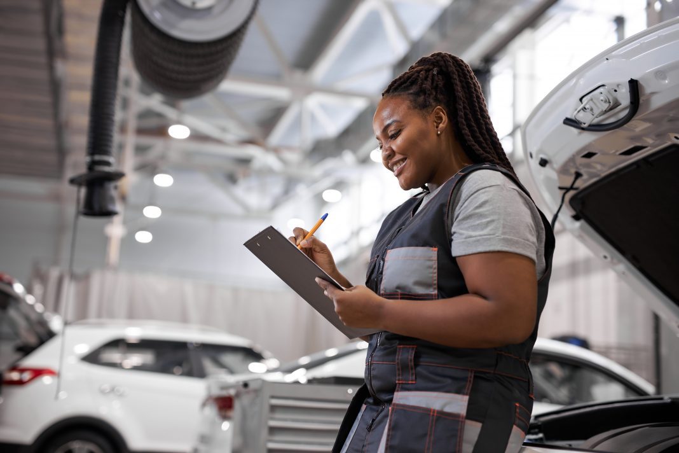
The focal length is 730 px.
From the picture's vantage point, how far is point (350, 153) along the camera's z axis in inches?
537

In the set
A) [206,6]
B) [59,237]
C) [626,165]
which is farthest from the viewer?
[59,237]

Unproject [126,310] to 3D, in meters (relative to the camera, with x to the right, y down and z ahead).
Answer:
(-3.42, 1.35, 11.80)

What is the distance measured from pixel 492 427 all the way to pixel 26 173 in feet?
38.1

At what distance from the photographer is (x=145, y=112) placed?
17062 mm

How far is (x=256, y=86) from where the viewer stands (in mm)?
12914

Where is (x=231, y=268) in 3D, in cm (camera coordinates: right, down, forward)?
(-303, 116, 2052)

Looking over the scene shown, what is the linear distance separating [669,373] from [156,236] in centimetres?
1703

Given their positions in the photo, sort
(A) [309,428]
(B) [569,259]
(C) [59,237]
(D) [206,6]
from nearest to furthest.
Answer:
(A) [309,428]
(D) [206,6]
(B) [569,259]
(C) [59,237]

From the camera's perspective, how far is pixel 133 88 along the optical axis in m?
11.3

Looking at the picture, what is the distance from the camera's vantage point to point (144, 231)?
1636 cm

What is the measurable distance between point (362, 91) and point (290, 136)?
3.83 metres

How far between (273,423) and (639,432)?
5.43ft

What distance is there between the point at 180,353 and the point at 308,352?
6.63 metres

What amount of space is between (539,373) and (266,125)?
13122 millimetres

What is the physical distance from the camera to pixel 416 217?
1537mm

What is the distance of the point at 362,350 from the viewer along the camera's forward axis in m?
5.11

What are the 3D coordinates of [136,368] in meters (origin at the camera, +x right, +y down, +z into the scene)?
(-1.79, 1.25, 6.48)

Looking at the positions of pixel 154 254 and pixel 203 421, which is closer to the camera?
pixel 203 421

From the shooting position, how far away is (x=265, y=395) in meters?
3.32

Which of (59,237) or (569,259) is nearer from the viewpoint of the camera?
(569,259)

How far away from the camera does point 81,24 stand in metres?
7.82
